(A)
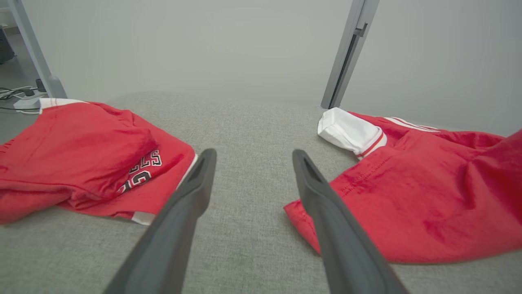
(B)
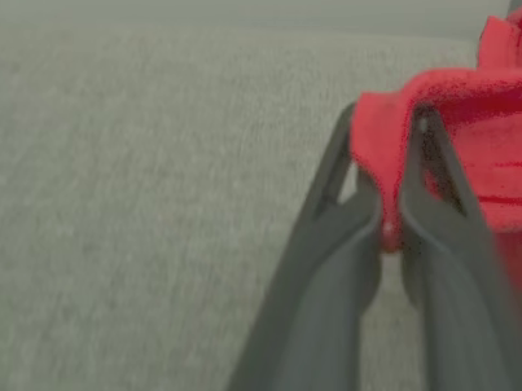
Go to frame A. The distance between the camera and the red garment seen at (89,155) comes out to 17 cm.
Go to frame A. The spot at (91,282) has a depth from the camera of 13 cm.
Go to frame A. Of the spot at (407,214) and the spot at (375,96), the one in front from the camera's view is the spot at (407,214).
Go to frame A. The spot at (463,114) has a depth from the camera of 66 cm.
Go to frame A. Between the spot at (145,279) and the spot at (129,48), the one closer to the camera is the spot at (145,279).
